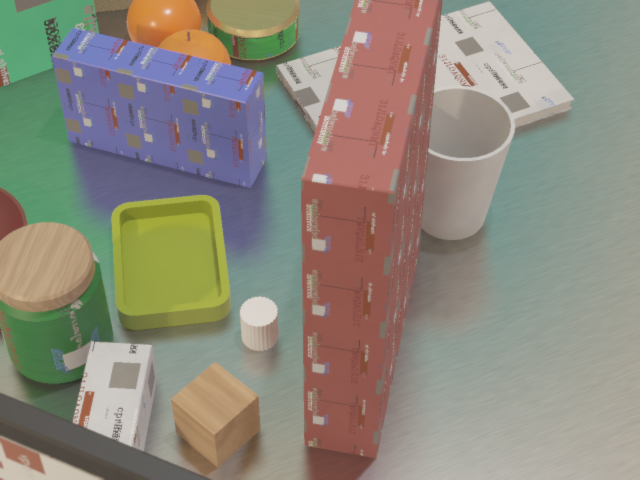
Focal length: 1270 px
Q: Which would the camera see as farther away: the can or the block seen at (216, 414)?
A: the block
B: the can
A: B
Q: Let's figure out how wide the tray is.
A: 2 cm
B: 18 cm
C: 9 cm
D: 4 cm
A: C
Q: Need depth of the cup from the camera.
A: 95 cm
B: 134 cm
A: A
